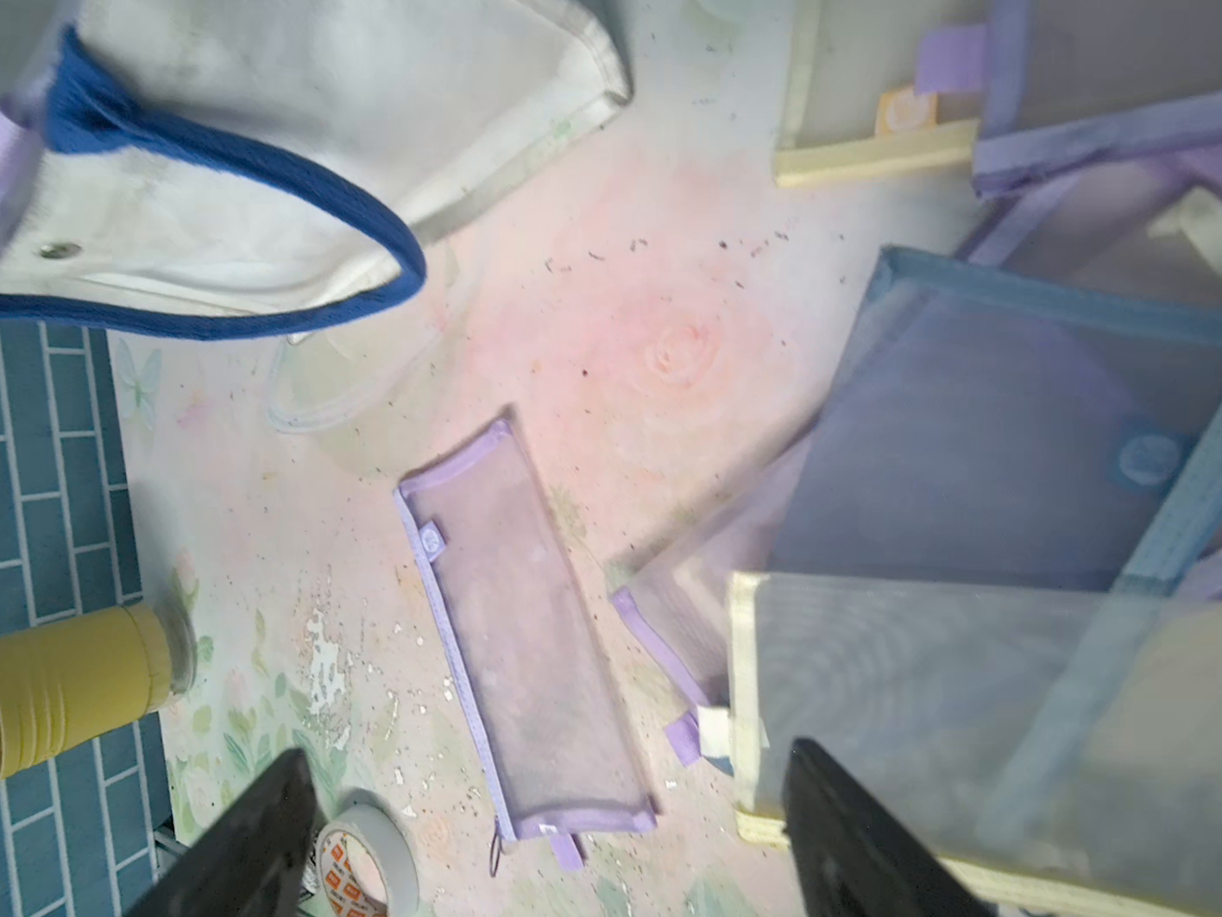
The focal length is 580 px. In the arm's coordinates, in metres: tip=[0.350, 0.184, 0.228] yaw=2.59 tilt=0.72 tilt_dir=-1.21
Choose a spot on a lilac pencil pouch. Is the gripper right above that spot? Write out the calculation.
Lilac pencil pouch: at (523, 652)
Going straight down, the gripper lands at: (788, 544)
Offset right in the image: about -0.160 m
Offset up in the image: about -0.090 m
Image right, in the arm's axes = (cos(yaw), sin(yaw)) = (cos(2.59), sin(2.59)) = (-0.852, 0.524)
Image up, in the arm's axes = (-sin(yaw), cos(yaw)) = (-0.524, -0.852)
Move = offset right * image right + offset up * image up = -0.160 * (-0.852, 0.524) + (-0.090) * (-0.524, -0.852) = (0.183, -0.007) m
Goal = tip + move = (0.350, 0.184) + (0.183, -0.007) = (0.533, 0.177) m
Distance to move = sqrt(0.183^2 + (-0.007)^2) = 0.183 m
Lined up (within 0.02 m)? 0.183 >= 0.02, so no
